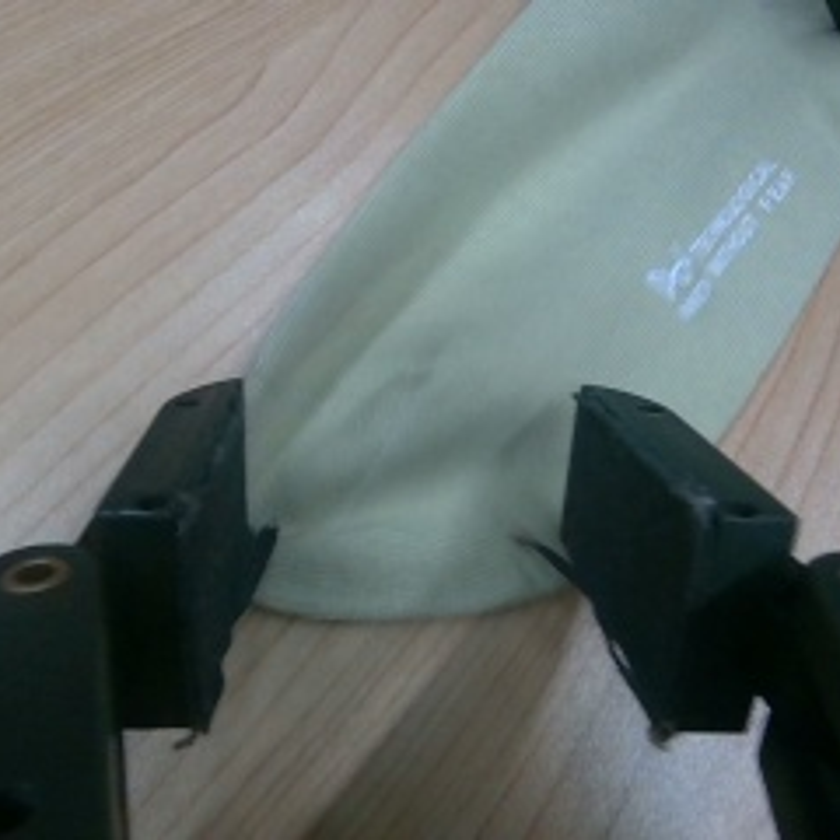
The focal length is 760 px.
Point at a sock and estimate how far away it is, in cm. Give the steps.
Location: (589, 239)
Edges: (424, 133), (742, 402)
Apparent size = √((742 - 424)² + (402 - 133)²) = 417 px
Actual size ≈ 7.1 cm
Distance = focal length · actual size / apparent size = 760 · 7.1 / 417 = 12.9 cm
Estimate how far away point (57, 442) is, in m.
0.115
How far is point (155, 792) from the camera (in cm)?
9.5
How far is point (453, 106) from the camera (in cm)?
14.1
